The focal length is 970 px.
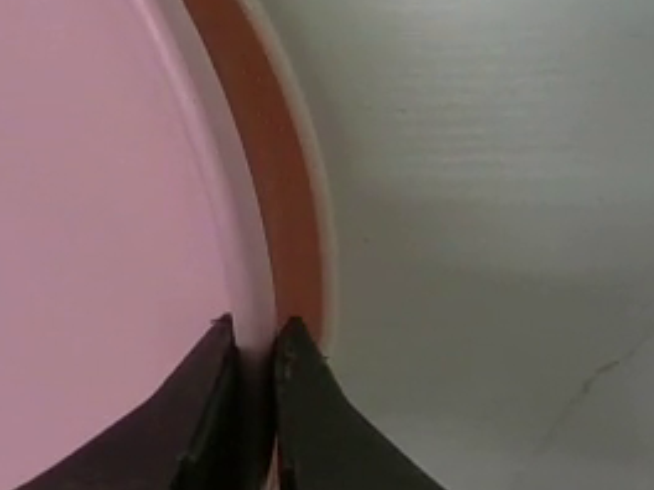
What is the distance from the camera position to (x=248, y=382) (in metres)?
0.14

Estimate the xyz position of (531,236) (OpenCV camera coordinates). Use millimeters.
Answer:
(40, -2, 191)

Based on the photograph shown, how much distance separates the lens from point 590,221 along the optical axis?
18.7 centimetres

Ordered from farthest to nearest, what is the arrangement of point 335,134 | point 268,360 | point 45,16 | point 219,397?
point 335,134
point 45,16
point 268,360
point 219,397

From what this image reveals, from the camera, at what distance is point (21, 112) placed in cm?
18.1

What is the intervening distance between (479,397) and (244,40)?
8.8cm

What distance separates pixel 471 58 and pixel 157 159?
0.204 ft

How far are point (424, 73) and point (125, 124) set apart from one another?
5.8cm

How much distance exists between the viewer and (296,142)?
0.18 m

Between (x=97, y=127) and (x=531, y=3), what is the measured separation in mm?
82

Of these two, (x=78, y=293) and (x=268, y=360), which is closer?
(x=268, y=360)

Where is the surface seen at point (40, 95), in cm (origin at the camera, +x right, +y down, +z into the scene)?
(-5.3, -2.8, 17.8)

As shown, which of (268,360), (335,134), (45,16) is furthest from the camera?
(335,134)

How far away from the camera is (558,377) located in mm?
198

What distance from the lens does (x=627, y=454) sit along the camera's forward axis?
200mm

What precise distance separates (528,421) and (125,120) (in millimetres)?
103

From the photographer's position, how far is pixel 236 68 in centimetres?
17.1

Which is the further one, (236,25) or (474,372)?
(474,372)

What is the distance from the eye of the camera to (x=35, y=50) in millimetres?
176

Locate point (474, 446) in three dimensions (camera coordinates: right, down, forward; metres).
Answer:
(0.031, 0.043, 0.208)

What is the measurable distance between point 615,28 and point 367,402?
92 mm

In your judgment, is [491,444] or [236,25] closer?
[236,25]

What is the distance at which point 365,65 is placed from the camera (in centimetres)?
18.8
